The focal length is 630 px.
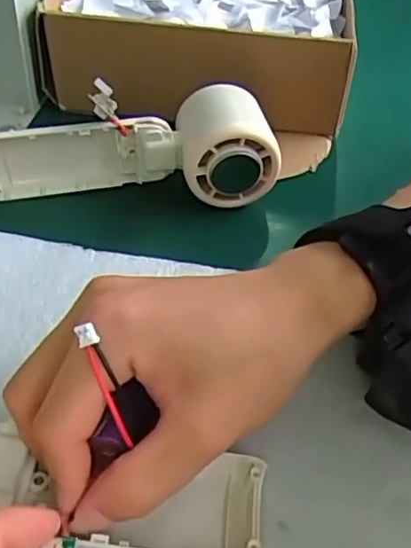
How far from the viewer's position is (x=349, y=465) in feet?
0.87

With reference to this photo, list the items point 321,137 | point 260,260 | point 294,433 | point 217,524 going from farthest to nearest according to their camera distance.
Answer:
point 321,137 > point 260,260 > point 294,433 > point 217,524

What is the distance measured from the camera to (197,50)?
38.8cm

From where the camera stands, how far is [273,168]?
36.1cm

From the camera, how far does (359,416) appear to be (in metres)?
0.28

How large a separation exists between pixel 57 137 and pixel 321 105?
6.89 inches

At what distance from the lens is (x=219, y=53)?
0.39 metres

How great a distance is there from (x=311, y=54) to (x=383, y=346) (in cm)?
20.7

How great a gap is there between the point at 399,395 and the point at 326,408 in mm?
38

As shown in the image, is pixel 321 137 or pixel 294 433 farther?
pixel 321 137

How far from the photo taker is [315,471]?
0.26 metres

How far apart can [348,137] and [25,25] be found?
0.22m

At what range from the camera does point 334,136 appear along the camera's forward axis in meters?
0.43

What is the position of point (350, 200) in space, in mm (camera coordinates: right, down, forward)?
(96, -48, 408)

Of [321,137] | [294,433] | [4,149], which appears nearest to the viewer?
[294,433]

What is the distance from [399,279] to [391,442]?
0.07 metres

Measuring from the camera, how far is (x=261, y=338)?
22.1 cm

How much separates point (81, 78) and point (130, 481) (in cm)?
29.0

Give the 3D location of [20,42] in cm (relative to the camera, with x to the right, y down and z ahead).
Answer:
(-11.6, -14.6, 39.6)

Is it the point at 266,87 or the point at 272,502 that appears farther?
the point at 266,87

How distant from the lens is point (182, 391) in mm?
210

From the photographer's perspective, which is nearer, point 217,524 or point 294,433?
point 217,524

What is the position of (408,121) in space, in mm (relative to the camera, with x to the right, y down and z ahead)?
(151, -113, 453)
